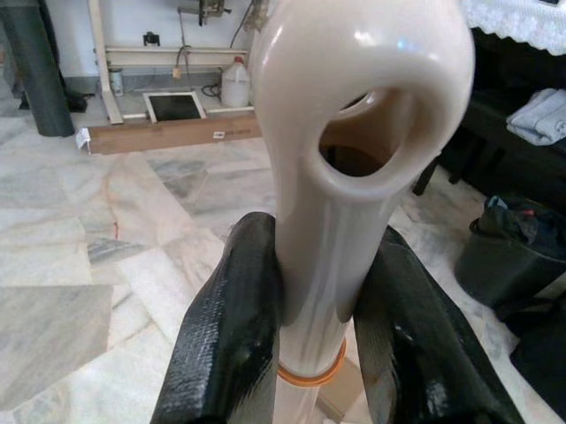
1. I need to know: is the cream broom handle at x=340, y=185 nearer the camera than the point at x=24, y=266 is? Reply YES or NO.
YES
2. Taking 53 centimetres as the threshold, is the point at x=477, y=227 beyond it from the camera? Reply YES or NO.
YES
